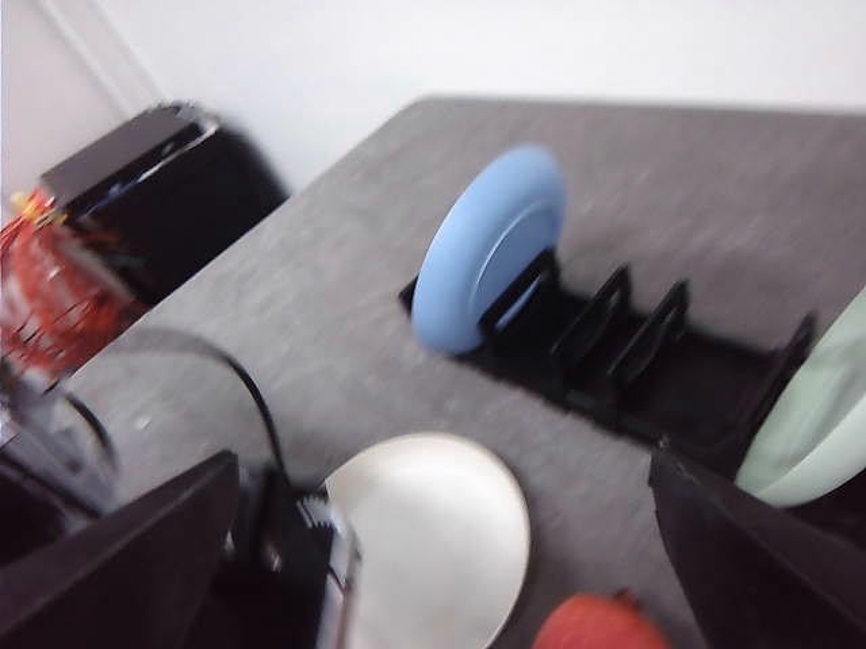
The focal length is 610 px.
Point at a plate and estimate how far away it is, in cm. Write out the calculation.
Location: (506, 219)
Opposite edges: (419, 337), (554, 159)
Size in pixels = √((554 − 419)² + (337 − 159)²) = 223 px
Physical size ≈ 18.3 cm
Distance = focal length × physical size ÷ size in pixels = 610 × 18.3 ÷ 223 = 50.1 cm
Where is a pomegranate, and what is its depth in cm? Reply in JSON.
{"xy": [587, 621], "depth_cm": 33.4}
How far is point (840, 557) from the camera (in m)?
0.081
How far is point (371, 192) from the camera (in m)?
0.921
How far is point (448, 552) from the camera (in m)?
0.461
